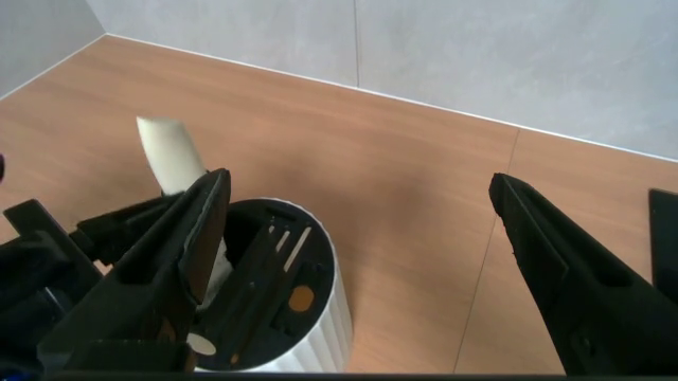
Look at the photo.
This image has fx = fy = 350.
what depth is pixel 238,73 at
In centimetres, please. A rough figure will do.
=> About 85 cm.
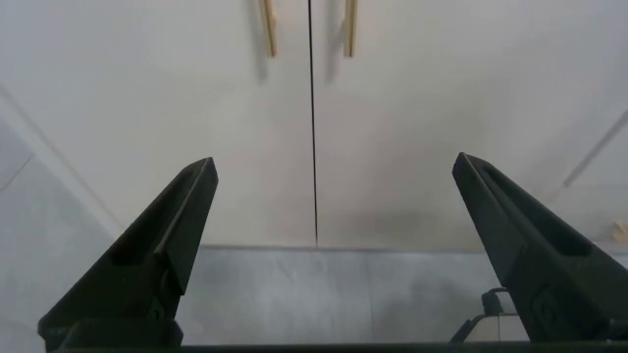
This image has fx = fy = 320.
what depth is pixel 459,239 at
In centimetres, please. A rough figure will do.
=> About 69 cm.
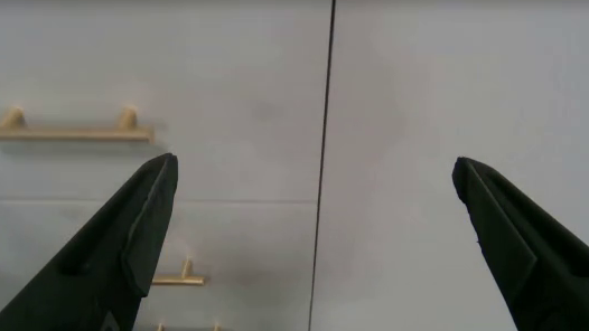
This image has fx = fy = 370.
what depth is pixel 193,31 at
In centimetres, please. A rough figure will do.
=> About 24 cm.
